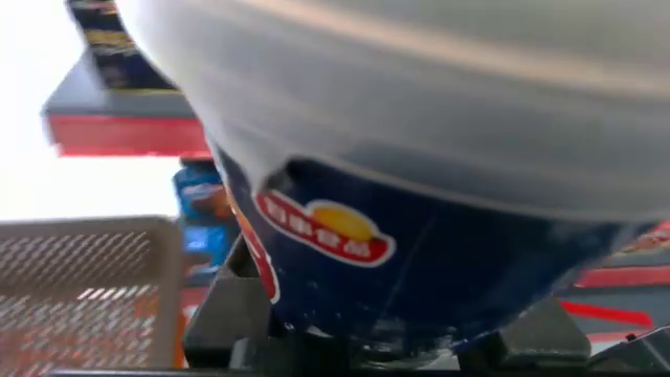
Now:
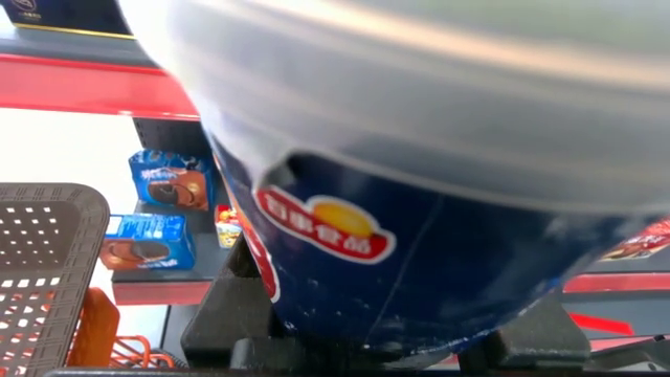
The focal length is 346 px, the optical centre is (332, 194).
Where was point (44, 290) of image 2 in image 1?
[137, 296]
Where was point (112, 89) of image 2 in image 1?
[180, 136]
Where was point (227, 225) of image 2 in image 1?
hidden
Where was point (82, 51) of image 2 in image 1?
[157, 108]
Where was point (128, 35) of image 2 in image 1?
hidden
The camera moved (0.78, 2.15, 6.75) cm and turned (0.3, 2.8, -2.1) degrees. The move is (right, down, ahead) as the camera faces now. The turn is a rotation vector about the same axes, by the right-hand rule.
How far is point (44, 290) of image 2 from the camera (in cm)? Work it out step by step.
Same point in image 1: (137, 296)
Lens distortion: small
Corrected for the turn = (137, 296) rotated by (-0.3, -2.8, 2.1) degrees = (110, 293)
Parallax in x = 110 − 44 = 66 px
Pixels from centre = 110 − 332 = -222 px
Depth = (focal length × move right − pixels from centre × move ahead) ÷ parallax = (346 × 0.78 − (-222) × 6.75) ÷ 66 = (269.88 − (-1498.5)) ÷ 66 = 1768.38 ÷ 66 = 26.8 cm
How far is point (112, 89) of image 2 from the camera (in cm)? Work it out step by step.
Same point in image 1: (180, 136)
Lens distortion: small
Corrected for the turn = (180, 136) rotated by (-0.3, -2.8, 2.1) degrees = (162, 131)
Parallax in x = 162 − 112 = 50 px
Pixels from centre = 162 − 332 = -170 px
Depth = (focal length × move right − pixels from centre × move ahead) ÷ parallax = (346 × 0.78 − (-170) × 6.75) ÷ 50 = (269.88 − (-1147.5)) ÷ 50 = 1417.38 ÷ 50 = 28.3 cm
